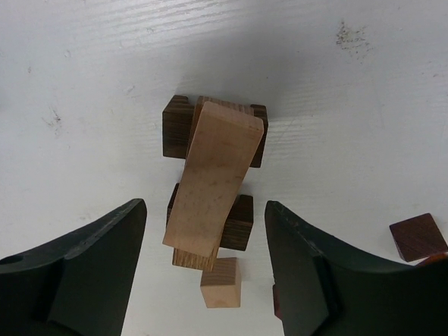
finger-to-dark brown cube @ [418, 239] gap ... 18cm
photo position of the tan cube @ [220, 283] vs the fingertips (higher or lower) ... lower
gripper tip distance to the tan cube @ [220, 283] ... 12cm
